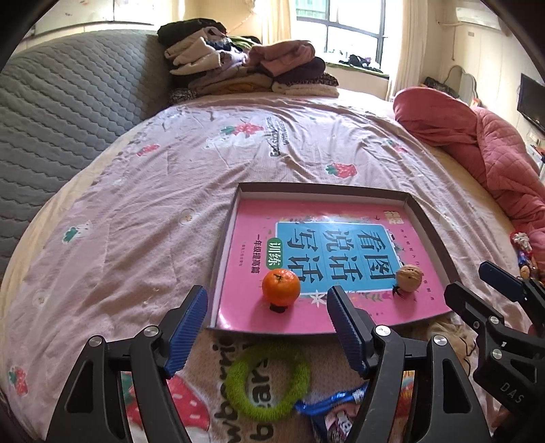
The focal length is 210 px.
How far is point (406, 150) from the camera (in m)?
0.492
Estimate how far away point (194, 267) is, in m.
0.241
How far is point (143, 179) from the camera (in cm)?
37.1
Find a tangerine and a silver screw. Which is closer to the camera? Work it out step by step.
Tangerine: pixel (281, 285), depth ≈ 19.5 cm
Silver screw: pixel (383, 331), depth ≈ 7.1 cm
Depths: 7.1 < 19.5
Answer: silver screw
